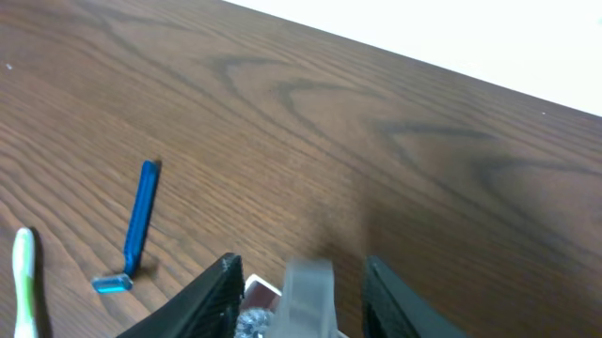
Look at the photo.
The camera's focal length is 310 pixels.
Input: Which direction, left or right, in the image should the blue razor seen at [116, 283] be carried to place it onto the green-and-white toothbrush seen at [23, 248]?
Output: left
Input: If this photo were flipped top-to-bottom, would the blue razor seen at [116, 283] be to the left or right of the green-and-white toothbrush seen at [23, 248]?
Output: right
